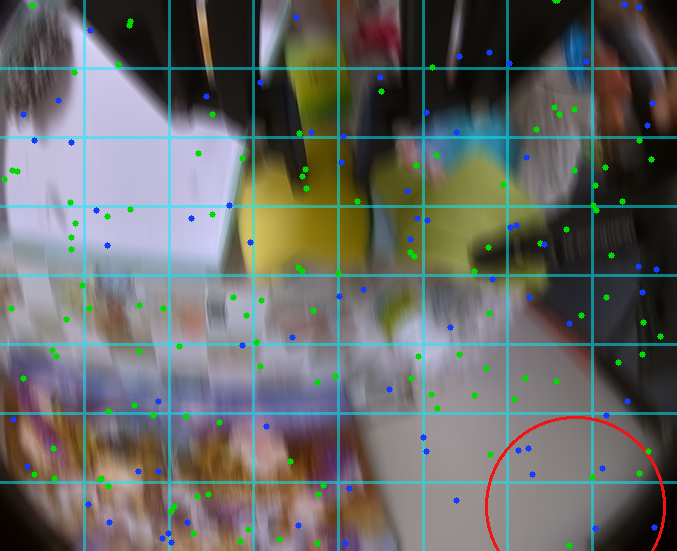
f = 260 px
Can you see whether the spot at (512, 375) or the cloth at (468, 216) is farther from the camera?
The spot at (512, 375).
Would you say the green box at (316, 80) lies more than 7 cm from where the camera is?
Yes.
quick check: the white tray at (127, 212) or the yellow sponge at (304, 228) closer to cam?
The yellow sponge.
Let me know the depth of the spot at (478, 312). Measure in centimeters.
45.7 cm.
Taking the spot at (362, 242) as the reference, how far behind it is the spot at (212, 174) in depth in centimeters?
5.5 cm.
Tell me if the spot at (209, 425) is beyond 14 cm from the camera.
Yes.
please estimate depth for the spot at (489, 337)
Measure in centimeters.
55.6 cm.
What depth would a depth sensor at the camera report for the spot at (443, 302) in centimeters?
38.5 cm.
